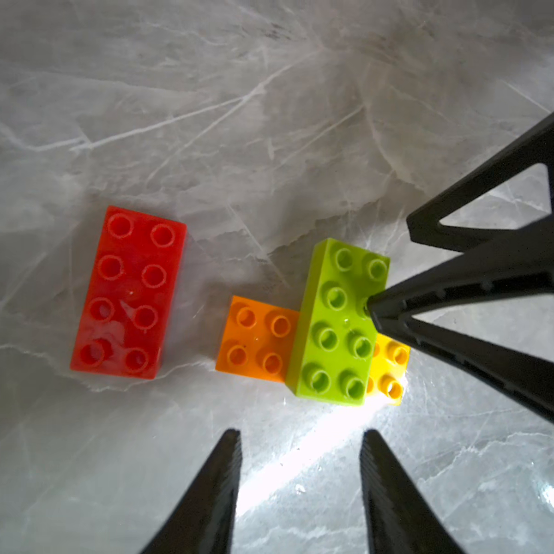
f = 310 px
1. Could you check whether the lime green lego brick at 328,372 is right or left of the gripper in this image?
Right
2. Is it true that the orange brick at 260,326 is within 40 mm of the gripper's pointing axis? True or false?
True
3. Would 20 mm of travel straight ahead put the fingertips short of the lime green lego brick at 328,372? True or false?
True
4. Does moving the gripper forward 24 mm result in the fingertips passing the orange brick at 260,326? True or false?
False
